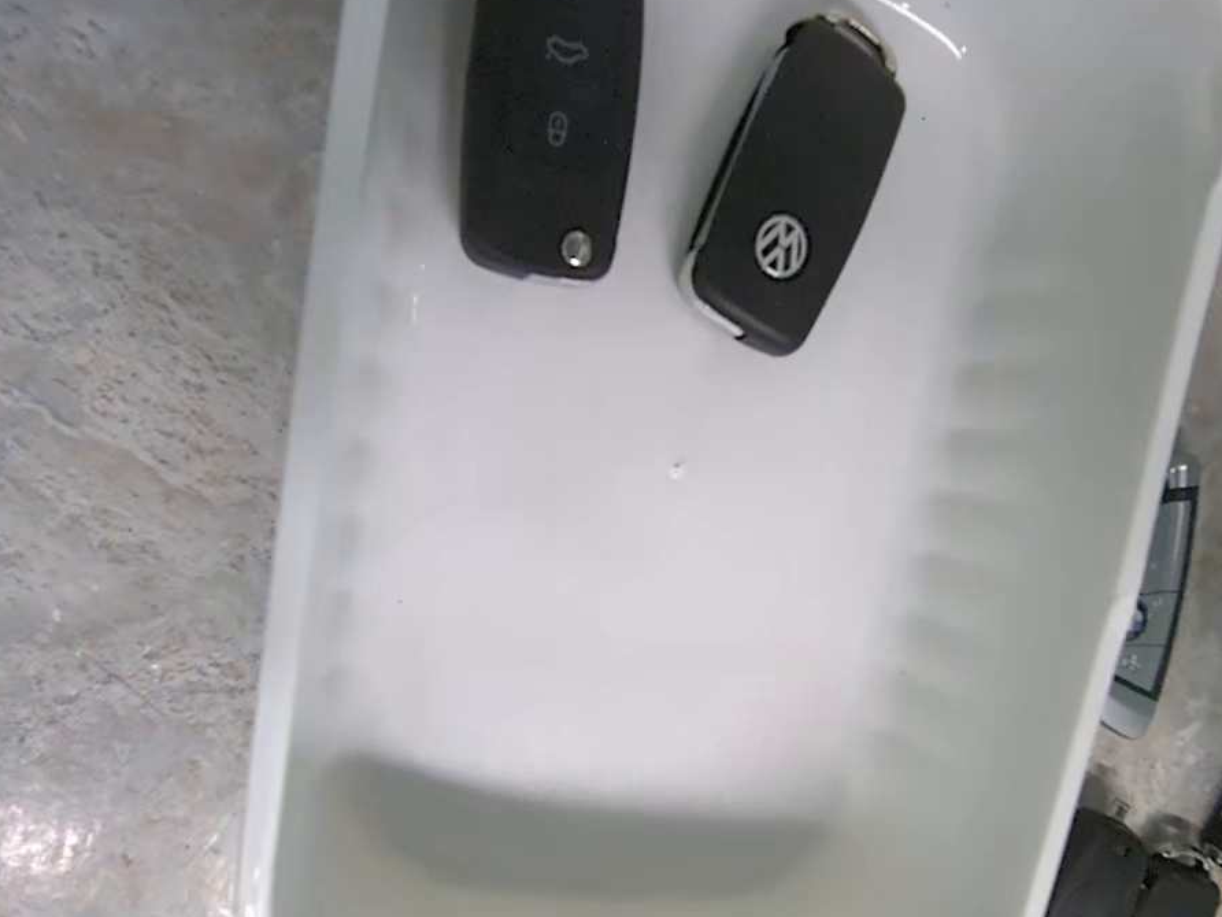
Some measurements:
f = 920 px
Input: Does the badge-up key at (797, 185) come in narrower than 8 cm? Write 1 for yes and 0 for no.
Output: 1
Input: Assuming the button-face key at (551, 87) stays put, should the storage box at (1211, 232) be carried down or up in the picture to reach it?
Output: Up
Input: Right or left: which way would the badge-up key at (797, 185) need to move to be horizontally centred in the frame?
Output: Left
